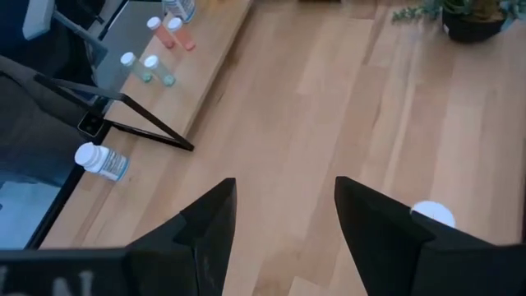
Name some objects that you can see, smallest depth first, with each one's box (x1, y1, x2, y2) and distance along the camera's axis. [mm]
1. black metal bracket: [34, 73, 194, 151]; 375 mm
2. white round lid: [75, 142, 96, 166]; 450 mm
3. white round lid: [145, 55, 159, 69]; 462 mm
4. white pill bottle: [75, 142, 129, 181]; 469 mm
5. white round lid: [120, 52, 136, 67]; 484 mm
6. small pink bottle: [168, 17, 196, 51]; 488 mm
7. white round lid: [168, 17, 182, 31]; 488 mm
8. small pink bottle: [147, 16, 176, 49]; 507 mm
9. white round lid: [147, 16, 161, 30]; 507 mm

